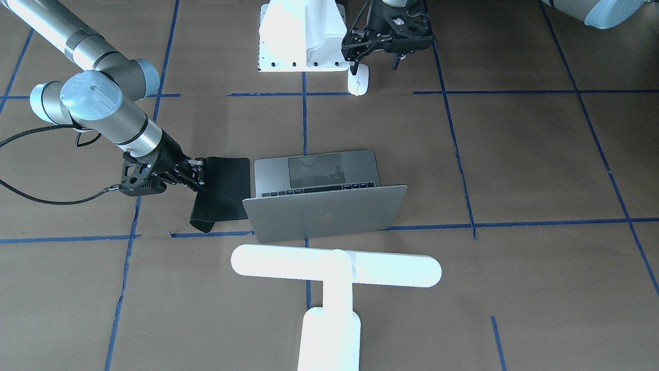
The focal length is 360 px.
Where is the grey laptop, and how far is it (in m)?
(336, 195), 0.655 m
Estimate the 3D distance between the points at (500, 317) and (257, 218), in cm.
56.6
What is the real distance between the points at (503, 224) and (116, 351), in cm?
89.6
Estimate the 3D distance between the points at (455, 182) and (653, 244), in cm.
48.5
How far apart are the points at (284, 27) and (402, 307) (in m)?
0.805
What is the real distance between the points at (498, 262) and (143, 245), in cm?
81.2
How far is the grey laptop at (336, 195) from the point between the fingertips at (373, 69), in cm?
29.0
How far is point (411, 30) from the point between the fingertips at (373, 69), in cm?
18.0
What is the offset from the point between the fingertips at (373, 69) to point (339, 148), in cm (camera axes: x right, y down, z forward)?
-6.8, 14.5, 17.8
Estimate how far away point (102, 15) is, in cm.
107.9
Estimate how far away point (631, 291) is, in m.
0.812
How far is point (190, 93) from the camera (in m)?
0.979
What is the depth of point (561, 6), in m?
0.777
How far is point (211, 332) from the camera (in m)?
0.736
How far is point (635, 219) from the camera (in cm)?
88.5
